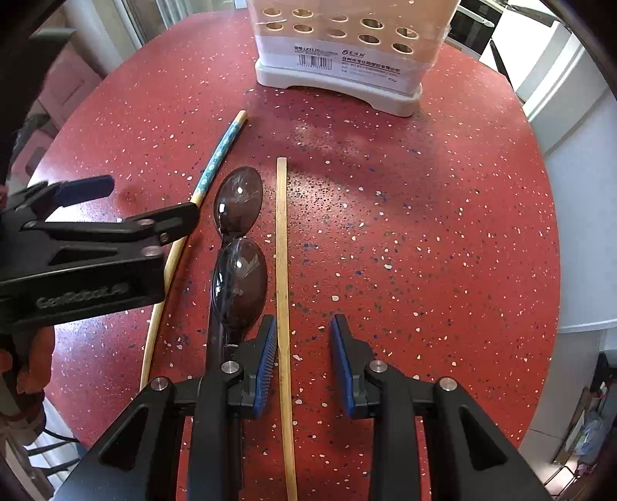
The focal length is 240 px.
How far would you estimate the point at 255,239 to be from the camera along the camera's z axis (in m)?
0.142

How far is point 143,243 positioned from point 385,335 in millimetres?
131

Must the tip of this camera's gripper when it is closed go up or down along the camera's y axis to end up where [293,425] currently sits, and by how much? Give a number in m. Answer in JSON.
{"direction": "down", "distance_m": 0.059}

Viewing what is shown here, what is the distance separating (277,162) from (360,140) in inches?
2.60

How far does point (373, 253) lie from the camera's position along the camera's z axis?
0.457ft

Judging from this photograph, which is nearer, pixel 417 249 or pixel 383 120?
pixel 417 249

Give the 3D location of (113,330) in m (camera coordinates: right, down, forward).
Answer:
(-0.138, 0.050, 0.127)

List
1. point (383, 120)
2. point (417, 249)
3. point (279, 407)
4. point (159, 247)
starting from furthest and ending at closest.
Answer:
1. point (383, 120)
2. point (417, 249)
3. point (279, 407)
4. point (159, 247)

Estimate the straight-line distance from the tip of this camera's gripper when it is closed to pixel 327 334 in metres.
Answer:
0.013

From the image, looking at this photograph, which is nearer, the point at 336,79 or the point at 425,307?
the point at 425,307

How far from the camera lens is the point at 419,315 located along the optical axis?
130 mm

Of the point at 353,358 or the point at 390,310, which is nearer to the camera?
the point at 353,358

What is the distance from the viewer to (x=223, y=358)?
0.121 m

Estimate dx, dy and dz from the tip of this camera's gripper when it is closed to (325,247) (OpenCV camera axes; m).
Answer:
(0.012, -0.046, 0.011)

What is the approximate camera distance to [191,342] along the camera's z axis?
127 millimetres

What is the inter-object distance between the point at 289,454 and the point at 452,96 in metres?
0.368

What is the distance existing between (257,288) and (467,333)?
5.49 inches

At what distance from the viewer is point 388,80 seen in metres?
0.138

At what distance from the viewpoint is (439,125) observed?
0.168 meters

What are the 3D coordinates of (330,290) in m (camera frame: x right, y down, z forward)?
(0.016, 0.015, 0.134)

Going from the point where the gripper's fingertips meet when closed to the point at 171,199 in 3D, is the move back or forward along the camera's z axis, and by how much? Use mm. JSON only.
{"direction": "forward", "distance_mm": 21}

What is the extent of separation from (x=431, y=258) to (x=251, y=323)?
118 millimetres

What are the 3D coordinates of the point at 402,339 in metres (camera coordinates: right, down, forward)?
(0.059, 0.045, 0.127)

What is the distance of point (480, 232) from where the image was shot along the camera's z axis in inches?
5.60

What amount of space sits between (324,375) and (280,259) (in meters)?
0.071

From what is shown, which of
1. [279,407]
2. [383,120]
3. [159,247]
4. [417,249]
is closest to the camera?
[159,247]

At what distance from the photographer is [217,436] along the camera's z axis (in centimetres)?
4.5
